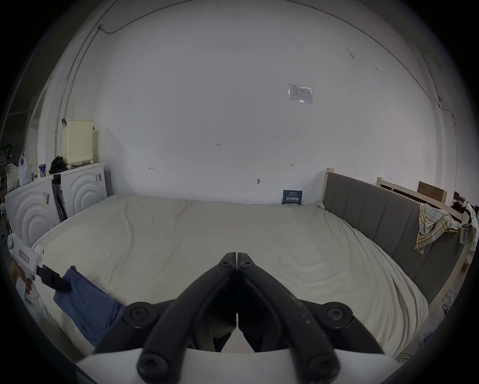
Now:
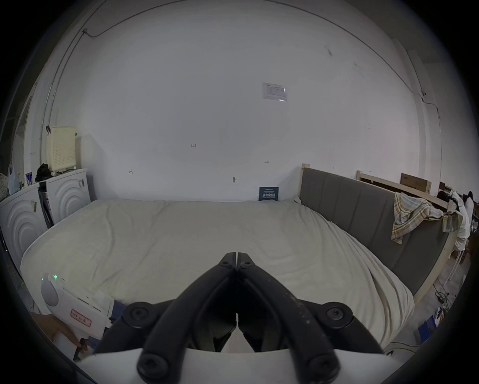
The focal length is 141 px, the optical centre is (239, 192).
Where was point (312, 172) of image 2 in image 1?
[337, 177]
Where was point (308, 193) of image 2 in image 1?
[332, 198]
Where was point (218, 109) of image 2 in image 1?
[244, 109]
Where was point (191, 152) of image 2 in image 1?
[216, 151]
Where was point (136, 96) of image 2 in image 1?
[158, 92]
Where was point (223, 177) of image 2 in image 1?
[247, 178]
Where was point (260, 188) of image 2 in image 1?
[284, 191]
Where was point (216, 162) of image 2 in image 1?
[241, 163]
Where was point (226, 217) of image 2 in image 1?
[252, 220]
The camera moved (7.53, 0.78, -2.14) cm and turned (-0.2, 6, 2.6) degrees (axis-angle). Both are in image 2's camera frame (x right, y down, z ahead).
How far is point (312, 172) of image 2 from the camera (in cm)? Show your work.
Match in image 1: (337, 177)
Lens distortion: too large to triangulate
Depth by eye ≈ 97.9 cm
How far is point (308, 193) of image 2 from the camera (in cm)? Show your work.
Match in image 1: (332, 198)
Lens distortion: too large to triangulate
Depth by eye ≈ 101.3 cm
